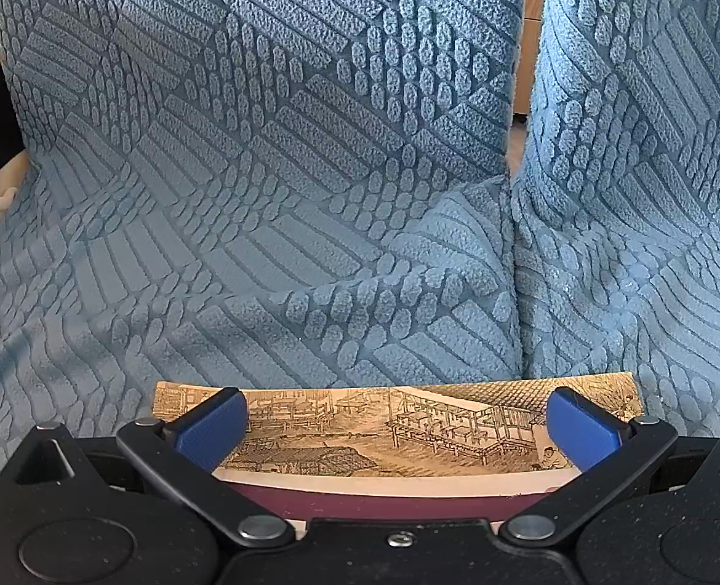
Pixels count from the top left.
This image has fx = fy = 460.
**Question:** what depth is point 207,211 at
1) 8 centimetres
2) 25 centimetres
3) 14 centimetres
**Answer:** 2)

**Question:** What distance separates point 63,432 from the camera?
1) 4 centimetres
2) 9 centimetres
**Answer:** 2)

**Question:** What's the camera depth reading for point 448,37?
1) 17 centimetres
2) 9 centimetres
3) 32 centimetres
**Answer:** 1)

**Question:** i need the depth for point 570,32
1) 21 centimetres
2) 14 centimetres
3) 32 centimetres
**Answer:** 2)

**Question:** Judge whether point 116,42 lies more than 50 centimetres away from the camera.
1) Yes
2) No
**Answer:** 2)

